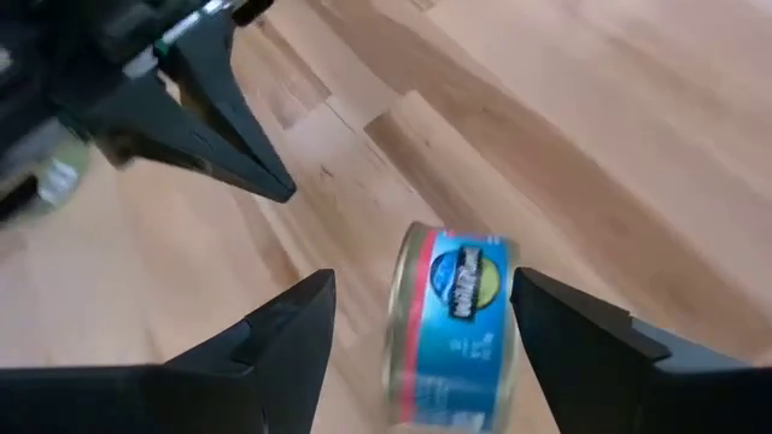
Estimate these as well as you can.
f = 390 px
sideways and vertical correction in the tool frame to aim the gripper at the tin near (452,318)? right by 0.4 in / down by 0.9 in
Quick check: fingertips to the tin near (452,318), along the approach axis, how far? ~0.6 in
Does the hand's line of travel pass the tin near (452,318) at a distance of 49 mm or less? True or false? true
